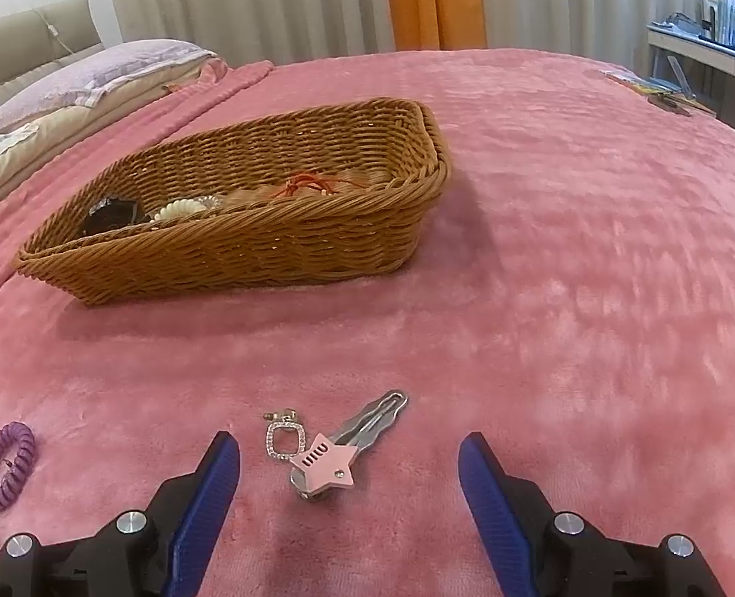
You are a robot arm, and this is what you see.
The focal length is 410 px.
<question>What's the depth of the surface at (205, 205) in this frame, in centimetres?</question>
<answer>27.1 centimetres</answer>
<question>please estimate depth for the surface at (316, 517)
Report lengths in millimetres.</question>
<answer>123 millimetres</answer>
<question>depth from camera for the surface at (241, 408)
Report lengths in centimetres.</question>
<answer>16.4 centimetres</answer>
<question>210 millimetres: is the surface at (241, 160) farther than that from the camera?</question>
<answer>yes</answer>
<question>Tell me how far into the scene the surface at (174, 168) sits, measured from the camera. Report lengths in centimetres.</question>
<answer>33.5 centimetres</answer>
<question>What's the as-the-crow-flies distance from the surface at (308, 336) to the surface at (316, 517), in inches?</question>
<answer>3.5 inches</answer>
